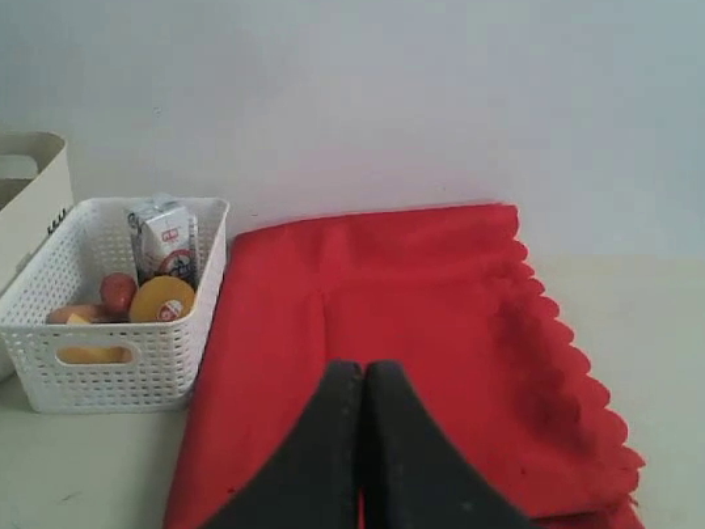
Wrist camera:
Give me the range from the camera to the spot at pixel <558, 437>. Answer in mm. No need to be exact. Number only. 467
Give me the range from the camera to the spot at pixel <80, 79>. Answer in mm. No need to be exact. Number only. 648
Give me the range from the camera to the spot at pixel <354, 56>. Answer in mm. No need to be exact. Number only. 620
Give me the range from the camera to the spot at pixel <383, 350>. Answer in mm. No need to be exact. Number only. 565
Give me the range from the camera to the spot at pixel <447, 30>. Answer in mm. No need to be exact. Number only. 604
